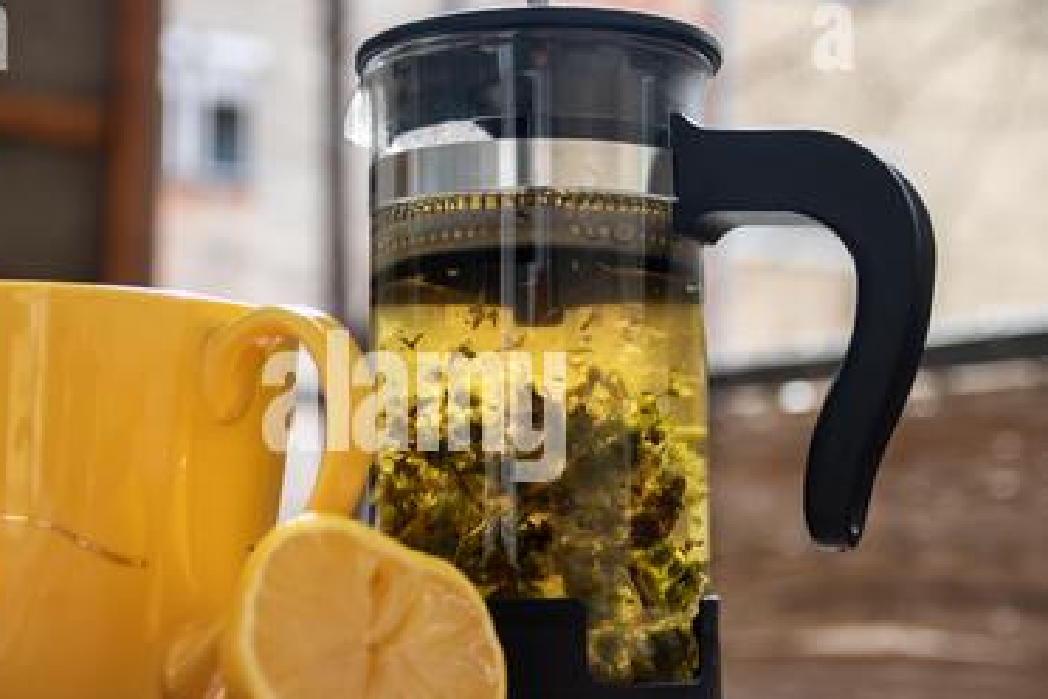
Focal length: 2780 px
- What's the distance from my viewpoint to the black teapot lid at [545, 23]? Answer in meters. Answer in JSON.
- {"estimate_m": 0.634}
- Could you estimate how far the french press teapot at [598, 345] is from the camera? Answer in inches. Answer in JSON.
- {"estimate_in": 25.1}
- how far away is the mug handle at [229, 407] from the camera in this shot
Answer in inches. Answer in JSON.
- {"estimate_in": 25.4}
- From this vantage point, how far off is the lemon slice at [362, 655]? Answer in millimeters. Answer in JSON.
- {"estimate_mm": 594}
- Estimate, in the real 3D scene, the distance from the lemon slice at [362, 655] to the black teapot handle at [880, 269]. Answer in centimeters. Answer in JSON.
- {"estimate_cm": 14.7}
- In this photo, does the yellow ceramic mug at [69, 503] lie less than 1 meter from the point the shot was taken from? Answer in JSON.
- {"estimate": true}
